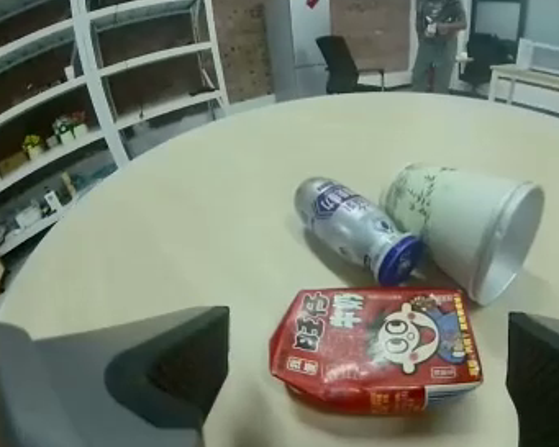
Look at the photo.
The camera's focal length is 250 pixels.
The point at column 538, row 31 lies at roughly 1.723 m from the camera.
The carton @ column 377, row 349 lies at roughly 0.099 m from the camera.
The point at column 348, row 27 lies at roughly 2.928 m from the camera.
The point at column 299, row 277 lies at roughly 0.176 m from the camera.
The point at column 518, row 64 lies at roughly 1.067 m from the camera.
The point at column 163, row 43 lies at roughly 2.127 m from the camera.
